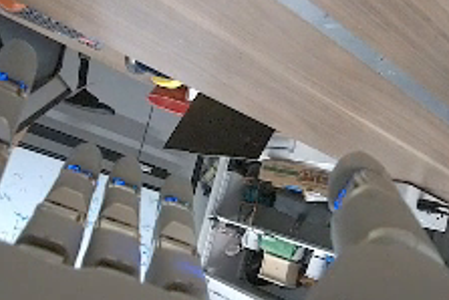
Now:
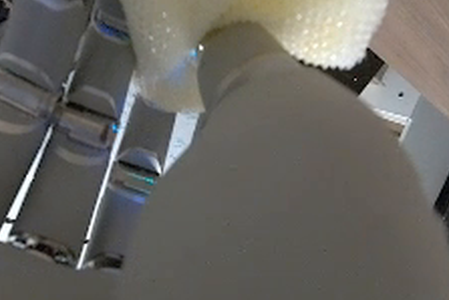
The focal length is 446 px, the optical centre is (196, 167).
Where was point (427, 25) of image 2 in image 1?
[268, 90]
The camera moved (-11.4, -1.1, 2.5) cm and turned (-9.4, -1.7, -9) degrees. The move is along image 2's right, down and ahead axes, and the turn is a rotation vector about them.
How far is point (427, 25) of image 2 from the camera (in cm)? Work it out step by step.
Same point in image 1: (268, 90)
Lens distortion: small, but non-square pixels can throw off triangulation
Depth by eye ≈ 42.5 cm
